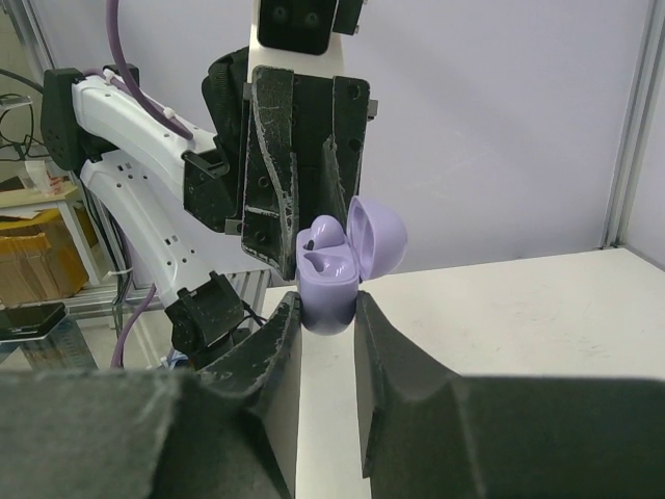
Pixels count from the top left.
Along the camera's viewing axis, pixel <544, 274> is 72.2 centimetres out.
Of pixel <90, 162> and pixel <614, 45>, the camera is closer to pixel <90, 162>.
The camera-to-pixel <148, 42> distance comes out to 65.9 centimetres.
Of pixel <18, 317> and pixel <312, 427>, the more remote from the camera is pixel <18, 317>.
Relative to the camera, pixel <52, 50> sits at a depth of 65.3 centimetres.
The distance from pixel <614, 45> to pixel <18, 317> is 117.2 centimetres.
